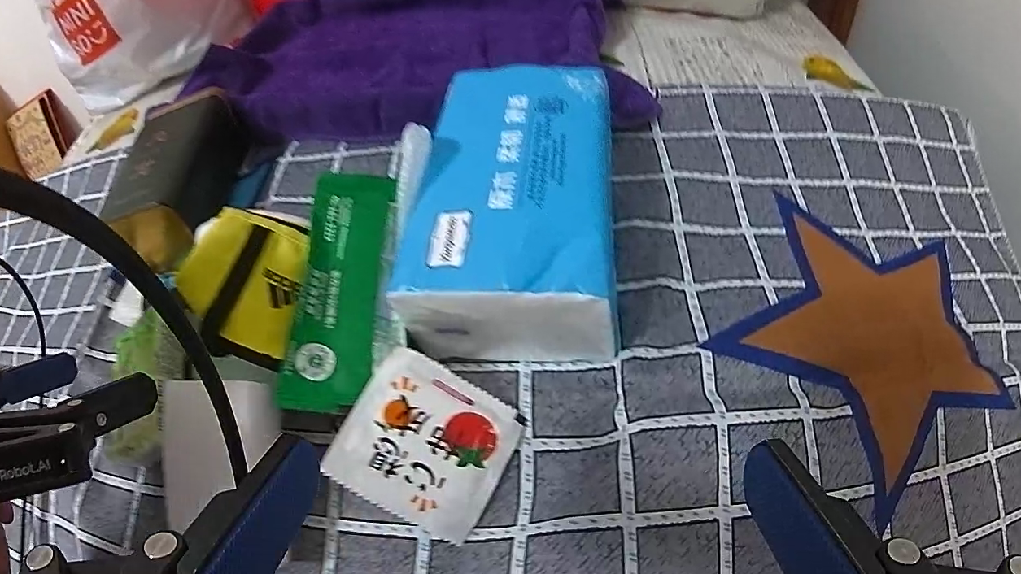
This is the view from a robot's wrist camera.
will need to grip the white fruit-print sachet located at (x=425, y=441), how wide is it
Roughly is fine. Reply in plain English.
I'd say 66 mm.
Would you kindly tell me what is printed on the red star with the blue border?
The star with the blue border is actually brownish-orange rather than red, and it has no visible print on it.
Find the distance between the white fruit-print sachet located at (x=425, y=441) and the camera. Roughly is fine. Reply in plain English.
Estimated at 188 mm.
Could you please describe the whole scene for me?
Various packaged items, including a blue pack with white lettering, a green packet and a white sachet with fruit pictures, lie on a grey cloth with a white grid pattern. A brownish-orange star shape with a blue edge is on the right, and a purple cloth and a white bag are at the back. Dark gripper parts and a black cable show in the foreground.
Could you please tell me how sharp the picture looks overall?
Slightly soft and grainy.
